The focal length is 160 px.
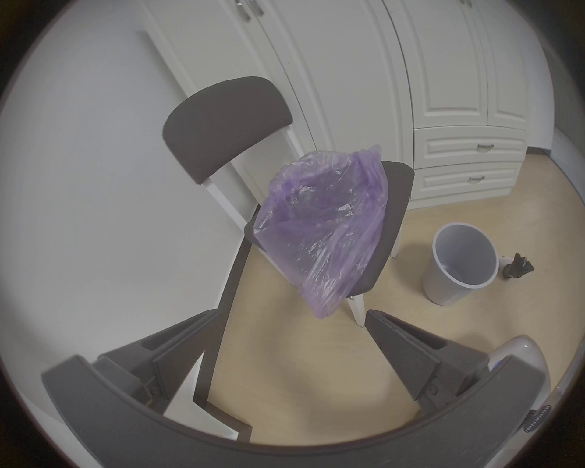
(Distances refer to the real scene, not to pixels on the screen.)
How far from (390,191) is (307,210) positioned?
189mm

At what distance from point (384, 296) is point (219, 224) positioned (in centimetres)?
90.5

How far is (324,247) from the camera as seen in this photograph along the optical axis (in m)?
0.213

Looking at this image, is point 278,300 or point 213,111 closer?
point 213,111

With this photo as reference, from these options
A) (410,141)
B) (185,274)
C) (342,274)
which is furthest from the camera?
(185,274)

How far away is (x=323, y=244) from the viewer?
0.217m

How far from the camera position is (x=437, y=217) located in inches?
25.13

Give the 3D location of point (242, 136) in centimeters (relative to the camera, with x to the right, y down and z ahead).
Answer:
(-13.6, -26.2, 37.1)

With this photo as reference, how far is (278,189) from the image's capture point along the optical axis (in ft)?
1.174

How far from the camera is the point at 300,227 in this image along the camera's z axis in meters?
0.280

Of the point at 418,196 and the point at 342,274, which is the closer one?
the point at 342,274

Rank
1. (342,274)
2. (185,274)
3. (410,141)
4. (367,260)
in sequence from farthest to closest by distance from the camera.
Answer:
(185,274)
(410,141)
(367,260)
(342,274)

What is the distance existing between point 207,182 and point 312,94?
18.10 inches

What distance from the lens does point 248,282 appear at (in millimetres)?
882

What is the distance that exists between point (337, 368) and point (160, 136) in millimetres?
1229

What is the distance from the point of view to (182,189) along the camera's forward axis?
0.660m

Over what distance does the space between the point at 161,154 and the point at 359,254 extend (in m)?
0.875

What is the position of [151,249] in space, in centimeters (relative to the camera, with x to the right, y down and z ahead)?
(-56.8, 5.9, 49.9)

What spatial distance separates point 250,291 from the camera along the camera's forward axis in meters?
0.835

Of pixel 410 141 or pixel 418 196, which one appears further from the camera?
pixel 418 196

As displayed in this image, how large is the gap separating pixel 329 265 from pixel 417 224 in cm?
76.5

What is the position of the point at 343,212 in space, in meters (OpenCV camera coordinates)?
(0.092, -0.040, 0.278)

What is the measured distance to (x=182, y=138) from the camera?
28.1cm
